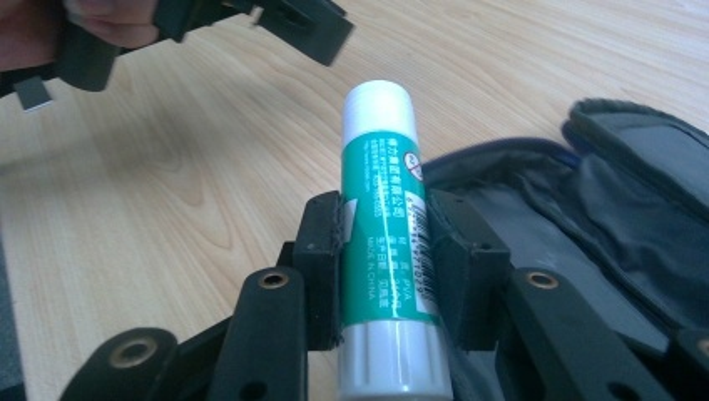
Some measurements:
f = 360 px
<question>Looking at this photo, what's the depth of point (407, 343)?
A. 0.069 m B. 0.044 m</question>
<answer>A</answer>
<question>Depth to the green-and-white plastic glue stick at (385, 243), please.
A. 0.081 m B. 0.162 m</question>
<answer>A</answer>
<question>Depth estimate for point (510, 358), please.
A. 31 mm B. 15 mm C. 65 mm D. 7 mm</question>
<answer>C</answer>
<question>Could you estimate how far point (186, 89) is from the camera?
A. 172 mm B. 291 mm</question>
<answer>B</answer>
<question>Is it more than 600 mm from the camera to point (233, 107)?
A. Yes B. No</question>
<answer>B</answer>
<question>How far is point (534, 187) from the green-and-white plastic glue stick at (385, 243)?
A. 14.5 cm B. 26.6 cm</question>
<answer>A</answer>
